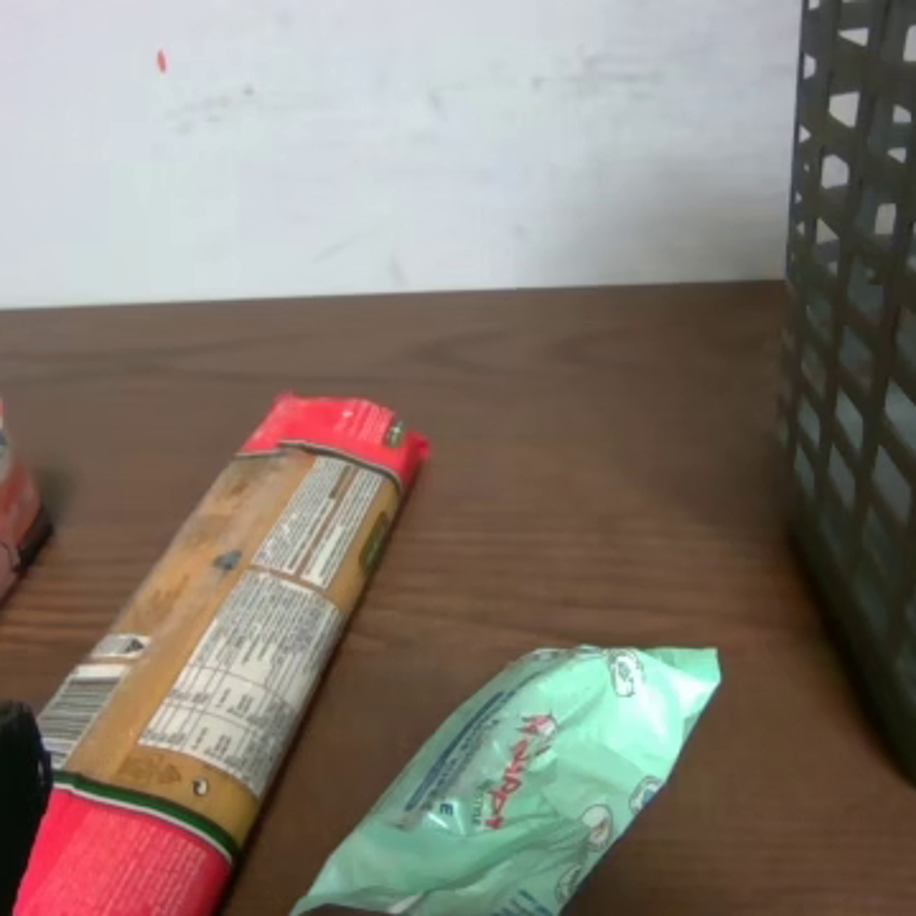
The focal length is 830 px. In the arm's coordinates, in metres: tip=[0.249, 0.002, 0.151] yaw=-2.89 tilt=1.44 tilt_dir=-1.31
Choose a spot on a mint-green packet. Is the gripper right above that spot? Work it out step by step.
Mint-green packet: at (533, 777)
Where the gripper would land: below the picture
Error right in the picture ≈ 0.020 m
Error up in the picture ≈ 0.078 m
Picture right, in the arm's axes = (cos(yaw), sin(yaw)) = (cos(-2.89), sin(-2.89)) = (-0.969, -0.249)
Picture up, in the arm's axes = (-sin(yaw), cos(yaw)) = (0.249, -0.969)
Move = error right × picture right + error up × picture up = 0.020 × (-0.969, -0.249) + 0.078 × (0.249, -0.969) = (0.000, -0.081) m
Goal = tip + move = (0.249, 0.002) + (0.000, -0.081) = (0.249, -0.079) m
Length of the move = √(0.000² + (-0.081)²) = 0.081 m
Lined up (within 0.02 m)? 0.081 ≥ 0.02, so no
